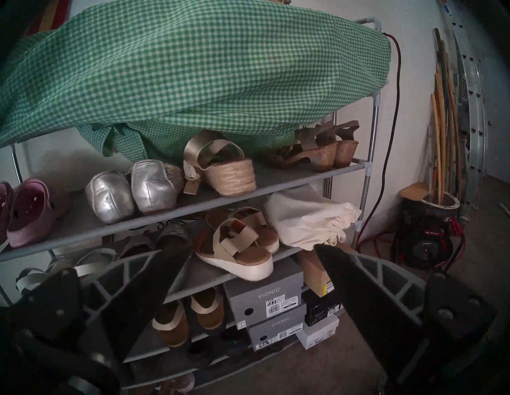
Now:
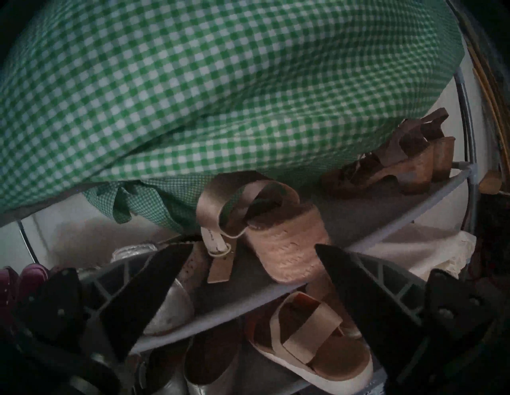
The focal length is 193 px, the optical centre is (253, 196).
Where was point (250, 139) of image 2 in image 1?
[225, 118]
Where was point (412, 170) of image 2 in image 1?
[319, 156]
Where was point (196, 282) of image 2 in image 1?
[178, 189]
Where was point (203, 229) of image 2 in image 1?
[185, 161]
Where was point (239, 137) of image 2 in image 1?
[220, 116]
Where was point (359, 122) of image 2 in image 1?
[270, 121]
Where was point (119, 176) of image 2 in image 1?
[168, 120]
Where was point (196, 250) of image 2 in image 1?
[179, 173]
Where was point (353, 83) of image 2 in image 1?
[273, 103]
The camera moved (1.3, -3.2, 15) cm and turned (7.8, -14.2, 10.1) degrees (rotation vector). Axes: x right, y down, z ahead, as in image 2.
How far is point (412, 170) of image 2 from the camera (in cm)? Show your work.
Match in image 1: (319, 156)
Lens distortion: too large to triangulate
Depth ≈ 25.3 cm
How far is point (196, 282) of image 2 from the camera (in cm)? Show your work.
Match in image 1: (178, 189)
Lens distortion: small
With the camera's turn undone = (178, 189) rotated by (-7.8, 14.2, -10.1) degrees = (231, 223)
Parallax in y = 223 - 282 = -59 px
Pixels from centre = 223 - 196 = 27 px
Depth = (focal length × move down - pixels from centre × move ahead) / parallax = (193 × (-3.2) - 27 × 15) / (-59) = (-617.6 - 405) / (-59) = -1022.6 / (-59) = 17.3 cm
